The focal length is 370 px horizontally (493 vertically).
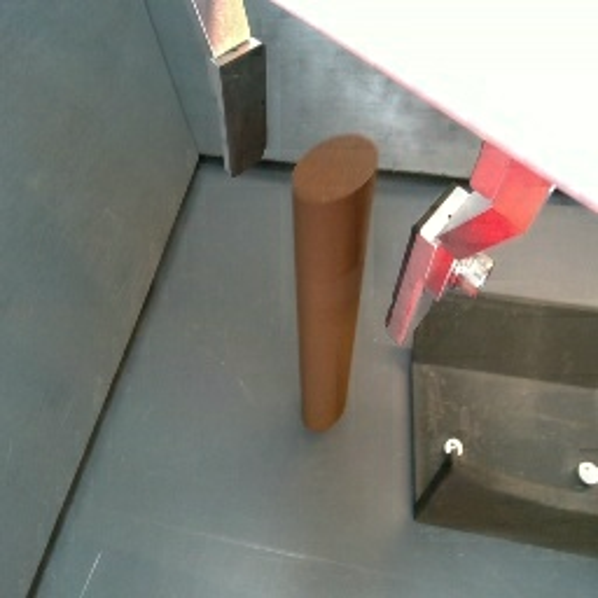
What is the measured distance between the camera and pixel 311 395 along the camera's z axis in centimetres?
21.0

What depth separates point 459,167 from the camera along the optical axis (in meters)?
0.330

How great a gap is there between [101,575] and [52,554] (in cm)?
3.3

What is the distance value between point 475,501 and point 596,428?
0.114 meters

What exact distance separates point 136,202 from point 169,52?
0.134 metres

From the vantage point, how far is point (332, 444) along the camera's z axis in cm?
23.6

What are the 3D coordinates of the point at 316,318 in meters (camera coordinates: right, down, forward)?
(0.011, 0.006, 0.160)

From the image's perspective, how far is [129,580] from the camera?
0.206m

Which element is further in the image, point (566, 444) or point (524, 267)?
point (524, 267)

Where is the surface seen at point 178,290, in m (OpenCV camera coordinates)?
(-0.093, -0.007, 0.300)

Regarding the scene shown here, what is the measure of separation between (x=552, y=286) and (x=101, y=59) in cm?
39.2

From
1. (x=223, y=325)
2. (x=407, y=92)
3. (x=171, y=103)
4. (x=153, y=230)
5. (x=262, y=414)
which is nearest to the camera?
(x=262, y=414)

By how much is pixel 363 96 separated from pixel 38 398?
0.311m

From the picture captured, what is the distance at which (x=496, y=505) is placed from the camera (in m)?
0.173

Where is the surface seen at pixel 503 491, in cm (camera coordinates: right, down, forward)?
(9.4, 6.3, 16.1)

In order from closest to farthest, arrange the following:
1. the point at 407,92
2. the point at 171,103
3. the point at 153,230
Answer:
the point at 153,230 < the point at 407,92 < the point at 171,103

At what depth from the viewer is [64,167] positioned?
0.864 ft

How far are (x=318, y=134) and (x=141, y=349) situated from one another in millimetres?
215

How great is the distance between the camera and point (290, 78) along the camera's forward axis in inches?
13.60

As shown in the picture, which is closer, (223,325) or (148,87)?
(223,325)

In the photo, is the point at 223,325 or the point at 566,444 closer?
the point at 566,444

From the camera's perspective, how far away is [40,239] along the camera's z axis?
24.2cm

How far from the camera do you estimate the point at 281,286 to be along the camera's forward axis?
0.973 ft
